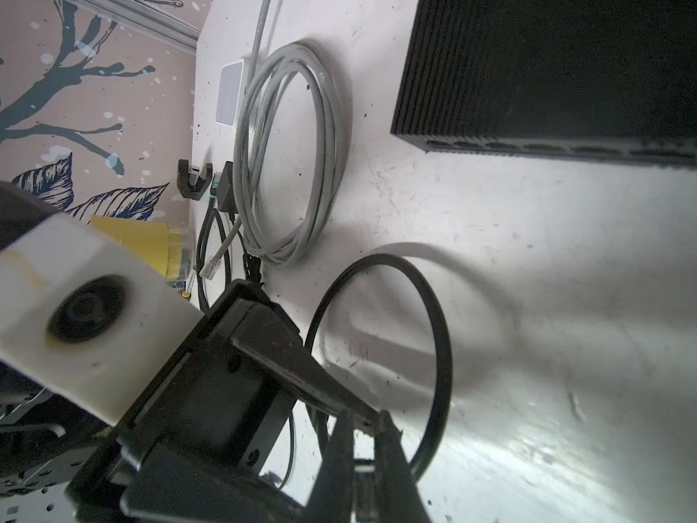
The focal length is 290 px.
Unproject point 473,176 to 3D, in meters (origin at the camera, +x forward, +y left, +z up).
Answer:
(0.127, -0.056, 0.035)

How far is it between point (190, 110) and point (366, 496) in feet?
2.795

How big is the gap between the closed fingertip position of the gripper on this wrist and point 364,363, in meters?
0.089

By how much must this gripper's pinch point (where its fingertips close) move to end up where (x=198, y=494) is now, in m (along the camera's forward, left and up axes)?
(0.007, 0.054, -0.024)

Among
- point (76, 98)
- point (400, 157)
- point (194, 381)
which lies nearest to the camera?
point (194, 381)

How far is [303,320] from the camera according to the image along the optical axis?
0.244 metres

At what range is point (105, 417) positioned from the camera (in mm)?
116

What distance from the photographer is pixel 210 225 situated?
0.503 m

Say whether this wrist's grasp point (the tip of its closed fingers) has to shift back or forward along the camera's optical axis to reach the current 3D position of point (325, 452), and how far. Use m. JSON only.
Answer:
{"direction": "back", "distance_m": 0.019}

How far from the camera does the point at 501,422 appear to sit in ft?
0.378

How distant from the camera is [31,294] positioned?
0.070m

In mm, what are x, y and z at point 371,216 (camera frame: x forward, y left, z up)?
(180, -15, 26)

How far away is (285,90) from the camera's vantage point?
286mm

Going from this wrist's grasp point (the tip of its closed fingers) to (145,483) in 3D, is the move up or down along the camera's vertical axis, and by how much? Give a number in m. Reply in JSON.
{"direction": "down", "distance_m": 0.021}

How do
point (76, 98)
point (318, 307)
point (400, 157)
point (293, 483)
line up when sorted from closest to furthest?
point (400, 157) → point (318, 307) → point (293, 483) → point (76, 98)

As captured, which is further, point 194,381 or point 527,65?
point 194,381

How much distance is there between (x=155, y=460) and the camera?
0.355 feet

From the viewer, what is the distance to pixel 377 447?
0.250 ft

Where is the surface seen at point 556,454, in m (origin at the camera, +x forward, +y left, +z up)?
(0.100, -0.073, -0.063)

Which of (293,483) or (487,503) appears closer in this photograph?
(487,503)

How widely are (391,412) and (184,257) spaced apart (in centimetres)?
56.2

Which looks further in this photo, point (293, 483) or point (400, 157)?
point (293, 483)

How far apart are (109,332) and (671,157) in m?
0.163

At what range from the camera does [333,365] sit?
20.9cm

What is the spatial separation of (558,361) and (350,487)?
0.082 m

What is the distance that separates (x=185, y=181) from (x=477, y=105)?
0.532 metres
